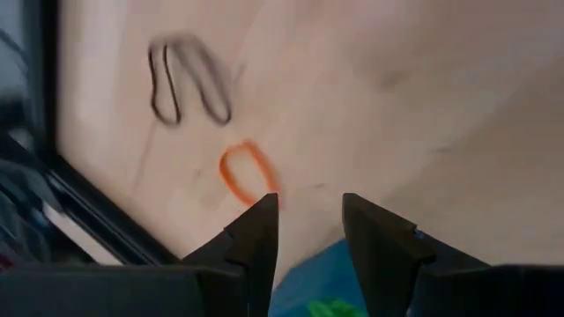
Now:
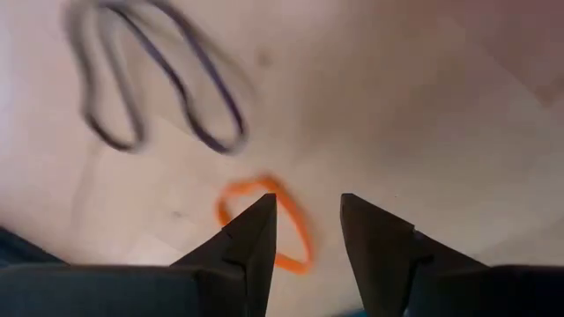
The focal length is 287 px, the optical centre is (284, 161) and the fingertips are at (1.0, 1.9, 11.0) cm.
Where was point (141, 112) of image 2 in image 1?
[180, 104]
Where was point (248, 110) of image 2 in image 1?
[233, 98]
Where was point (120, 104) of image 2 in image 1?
[170, 97]
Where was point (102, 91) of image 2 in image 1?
[160, 88]
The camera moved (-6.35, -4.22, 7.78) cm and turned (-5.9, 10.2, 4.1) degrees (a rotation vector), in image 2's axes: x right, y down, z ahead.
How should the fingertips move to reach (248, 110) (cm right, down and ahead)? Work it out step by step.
In image 1: (233, 98)
Lens distortion: small
Without the rotation = (233, 98) rotated by (5.9, -10.2, -4.1) degrees = (170, 68)
Shift in x = 170 - 248 = -78 px
Pixels from centre = 170 - 284 = -114 px
Depth = (focal length * move right - pixels from centre * move ahead) / shift = (287 * (-6.35) - (-114) * 7.78) / (-78) = (-1822.45 - (-886.92)) / (-78) = -935.53 / (-78) = 12.0 cm
Right of the camera = (x - centre x) * depth / focal length = (248 - 284) * 12.0 / 287 = -1.5 cm
Down from the camera = (y - centre y) * depth / focal length = (110 - 161) * 12.0 / 287 = -2.1 cm
From the fingertips = (right, down, depth) - fingertips = (-1.5, -2.1, 12.0) - (1.0, 1.9, 11.0) = (-2.5, -4.0, 1.0) cm
If I closed now, would that point be between the fingertips? no
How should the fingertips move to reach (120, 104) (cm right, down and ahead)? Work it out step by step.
In image 1: (170, 97)
Lens distortion: small
Without the rotation = (170, 97) rotated by (5.9, -10.2, -4.1) degrees = (95, 69)
Shift in y = 69 - 104 = -35 px
Pixels from centre = 69 - 161 = -92 px
Depth = (focal length * move down - pixels from centre * move ahead) / shift = (287 * (-4.22) - (-92) * 7.78) / (-35) = (-1211.14 - (-715.76)) / (-35) = -495.38 / (-35) = 14.2 cm
Right of the camera = (x - centre x) * depth / focal length = (120 - 284) * 14.2 / 287 = -8.1 cm
Down from the camera = (y - centre y) * depth / focal length = (104 - 161) * 14.2 / 287 = -2.8 cm
From the fingertips = (right, down, depth) - fingertips = (-8.1, -2.8, 14.2) - (1.0, 1.9, 11.0) = (-9.1, -4.7, 3.2) cm
If I closed now, would that point be between the fingertips? no
